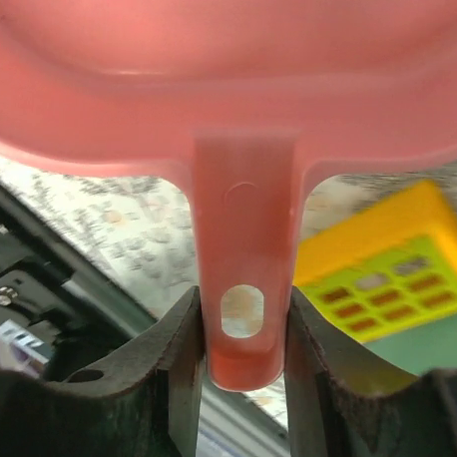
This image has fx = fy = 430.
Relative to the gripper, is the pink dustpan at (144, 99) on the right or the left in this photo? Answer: Left.
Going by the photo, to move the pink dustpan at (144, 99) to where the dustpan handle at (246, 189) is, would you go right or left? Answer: Right.
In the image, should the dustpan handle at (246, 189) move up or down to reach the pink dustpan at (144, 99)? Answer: Up.
